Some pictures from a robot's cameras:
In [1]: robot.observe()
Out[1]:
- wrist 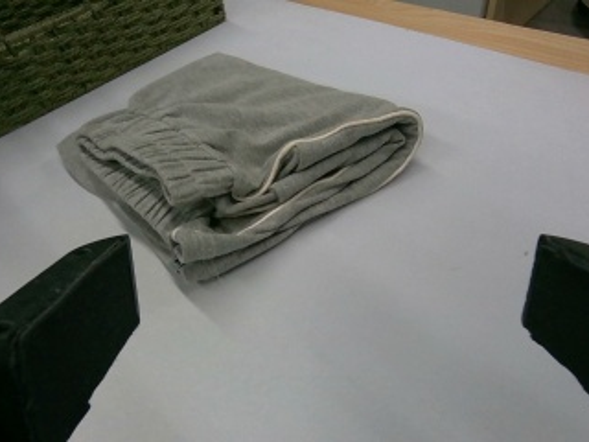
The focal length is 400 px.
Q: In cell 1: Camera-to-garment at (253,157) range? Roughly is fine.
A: 26 cm
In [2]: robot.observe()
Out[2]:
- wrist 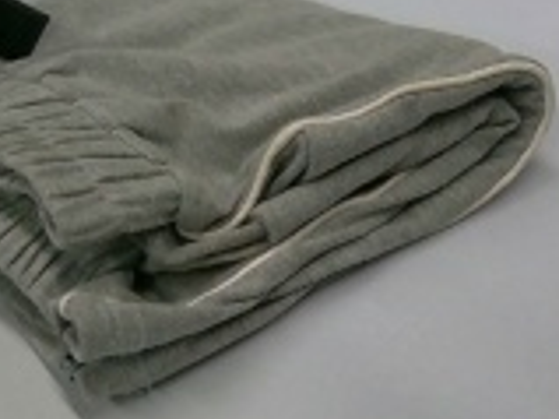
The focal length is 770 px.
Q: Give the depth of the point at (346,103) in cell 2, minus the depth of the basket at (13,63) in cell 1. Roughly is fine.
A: -10 cm
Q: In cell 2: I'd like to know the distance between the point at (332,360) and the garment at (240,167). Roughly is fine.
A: 7 cm
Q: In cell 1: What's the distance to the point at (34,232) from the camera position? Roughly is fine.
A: 29 cm
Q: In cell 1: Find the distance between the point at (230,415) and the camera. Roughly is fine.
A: 19 cm
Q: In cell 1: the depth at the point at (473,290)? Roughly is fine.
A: 21 cm
